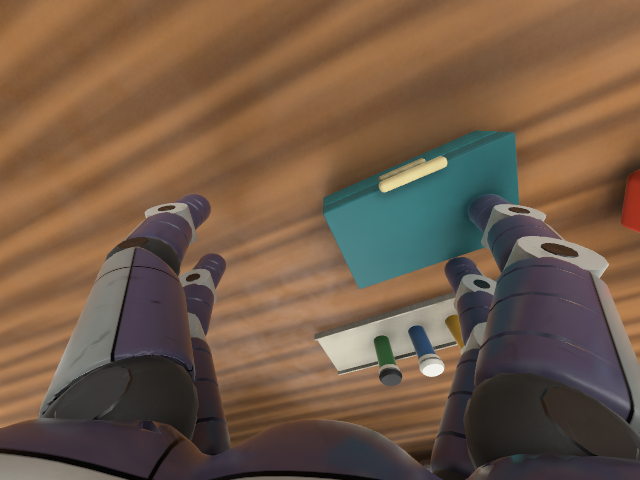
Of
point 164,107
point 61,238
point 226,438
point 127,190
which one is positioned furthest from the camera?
point 61,238

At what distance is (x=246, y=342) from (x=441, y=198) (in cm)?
32.1

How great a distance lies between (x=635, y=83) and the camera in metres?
0.182

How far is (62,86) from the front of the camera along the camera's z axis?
19.1 cm

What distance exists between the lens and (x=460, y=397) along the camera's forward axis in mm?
103

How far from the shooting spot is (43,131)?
208mm

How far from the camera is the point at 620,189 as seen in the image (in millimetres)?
222

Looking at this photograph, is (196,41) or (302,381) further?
(302,381)

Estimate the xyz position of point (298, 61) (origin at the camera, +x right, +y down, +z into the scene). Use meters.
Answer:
(-0.017, -0.143, 0.180)

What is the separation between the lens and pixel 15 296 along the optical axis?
0.303 meters

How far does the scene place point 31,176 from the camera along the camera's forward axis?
22.8 centimetres

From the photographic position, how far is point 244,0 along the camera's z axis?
0.539 ft

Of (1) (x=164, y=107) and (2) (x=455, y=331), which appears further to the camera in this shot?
(2) (x=455, y=331)

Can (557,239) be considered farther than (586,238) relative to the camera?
No

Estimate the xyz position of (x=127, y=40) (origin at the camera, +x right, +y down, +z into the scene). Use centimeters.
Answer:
(-15.1, -15.7, 17.6)

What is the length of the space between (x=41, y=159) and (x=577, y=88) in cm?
48.8

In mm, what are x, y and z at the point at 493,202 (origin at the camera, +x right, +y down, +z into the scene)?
(122, -26, 158)

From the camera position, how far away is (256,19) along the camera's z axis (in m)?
0.169

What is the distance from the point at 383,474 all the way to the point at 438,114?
236mm

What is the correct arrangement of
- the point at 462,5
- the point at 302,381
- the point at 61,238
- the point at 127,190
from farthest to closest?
the point at 302,381 → the point at 61,238 → the point at 127,190 → the point at 462,5

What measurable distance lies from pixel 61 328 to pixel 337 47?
0.509 meters

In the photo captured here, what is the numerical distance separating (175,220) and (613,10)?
341mm

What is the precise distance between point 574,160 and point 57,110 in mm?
474
